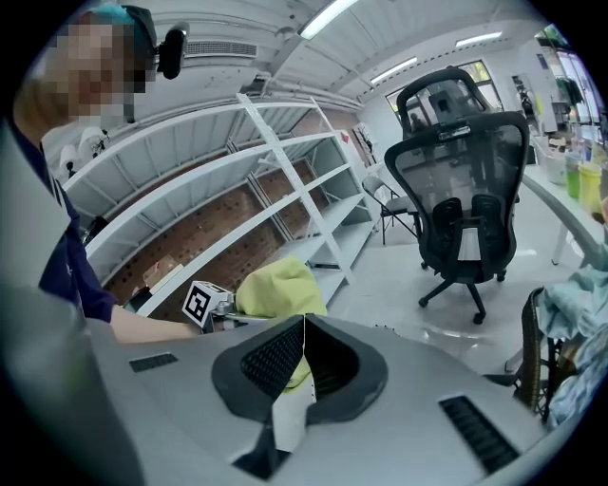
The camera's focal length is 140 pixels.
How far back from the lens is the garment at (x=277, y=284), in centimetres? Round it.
24 cm

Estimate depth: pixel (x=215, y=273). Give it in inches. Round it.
46 in

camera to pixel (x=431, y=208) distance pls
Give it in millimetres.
471 mm

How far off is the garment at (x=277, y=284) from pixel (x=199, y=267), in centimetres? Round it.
61 cm

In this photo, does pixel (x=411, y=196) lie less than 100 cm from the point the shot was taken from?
yes

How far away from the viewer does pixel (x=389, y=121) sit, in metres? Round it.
3.15 m

